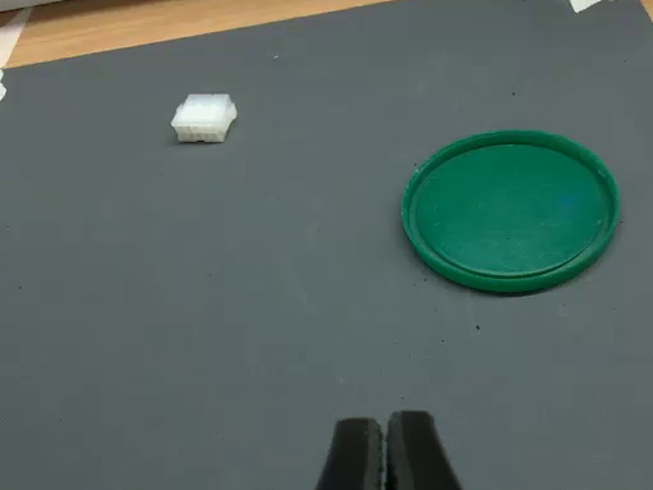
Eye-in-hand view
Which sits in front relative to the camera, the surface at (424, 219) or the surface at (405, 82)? In the comparison between the surface at (424, 219) and the surface at (405, 82), the closer to the camera is the surface at (424, 219).
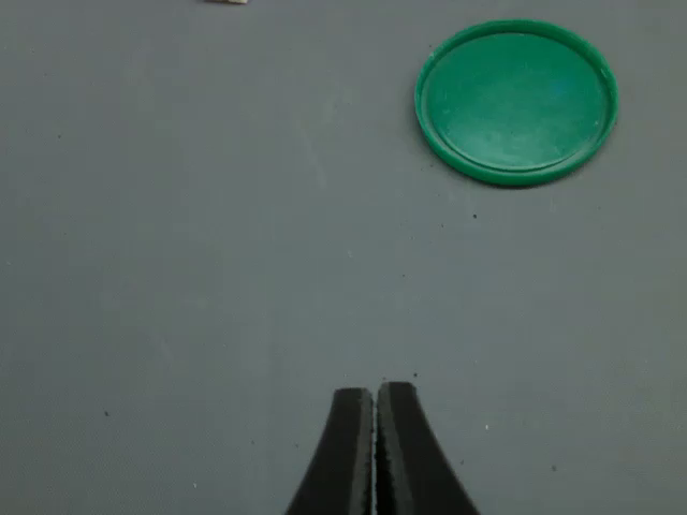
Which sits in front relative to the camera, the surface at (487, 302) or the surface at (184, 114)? In the comparison between the surface at (487, 302) and the surface at (184, 114), the closer to the camera is the surface at (487, 302).
